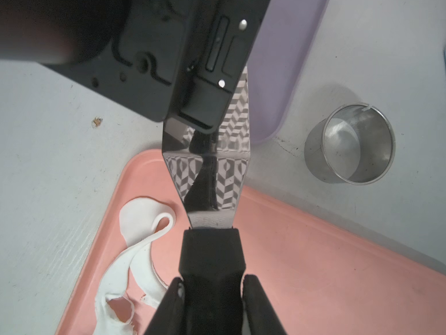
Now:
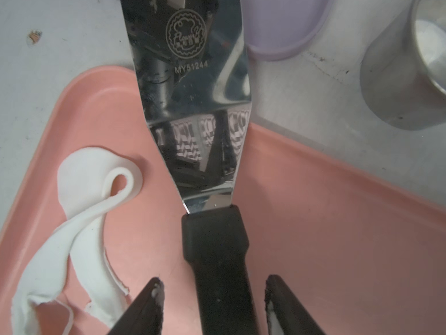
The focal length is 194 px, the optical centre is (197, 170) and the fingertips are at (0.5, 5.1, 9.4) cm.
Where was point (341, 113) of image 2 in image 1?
[294, 173]
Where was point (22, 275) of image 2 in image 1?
[101, 282]
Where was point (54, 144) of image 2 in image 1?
[119, 196]
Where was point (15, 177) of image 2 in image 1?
[89, 218]
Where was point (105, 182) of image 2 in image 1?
[154, 221]
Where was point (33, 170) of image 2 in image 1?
[105, 214]
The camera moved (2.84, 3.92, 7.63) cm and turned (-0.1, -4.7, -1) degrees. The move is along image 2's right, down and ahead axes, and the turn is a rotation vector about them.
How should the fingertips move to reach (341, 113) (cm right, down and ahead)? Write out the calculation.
Match in image 1: (294, 173)
Lens distortion: small
Without the rotation = (294, 173) rotated by (0.1, 4.7, 1) degrees = (315, 175)
Parallax in y = 175 - 113 = 62 px
Pixels from centre = 175 - 170 = 5 px
Depth = (focal length * move down - pixels from centre * move ahead) / parallax = (194 * 3.92 - 5 * 7.63) / 62 = (760.48 - 38.15) / 62 = 722.33 / 62 = 11.7 cm
Right of the camera ~ 8.7 cm
Down from the camera ~ -3.2 cm
Offset = (right, down, depth) - fingertips = (8.7, -3.2, 11.7) - (0.5, 5.1, 9.4) = (8.2, -8.3, 2.3) cm
If I closed now, would that point be between the fingertips? no
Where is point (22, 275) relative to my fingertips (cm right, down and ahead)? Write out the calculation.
Match in image 1: (101, 282)
Lens distortion: small
Without the rotation = (101, 282) rotated by (0.1, 4.7, 1) degrees = (118, 276)
Parallax in x = 118 - 22 = 96 px
Pixels from centre = 118 - 197 = -79 px
Depth = (focal length * move right - pixels from centre * move ahead) / parallax = (194 * 2.84 - (-79) * 7.63) / 96 = (550.96 - (-602.77)) / 96 = 1153.73 / 96 = 12.0 cm
Right of the camera ~ -10.9 cm
Down from the camera ~ 6.1 cm
Offset = (right, down, depth) - fingertips = (-10.9, 6.1, 12.0) - (0.5, 5.1, 9.4) = (-11.4, 1.0, 2.6) cm
If I closed now, would that point be between the fingertips? no
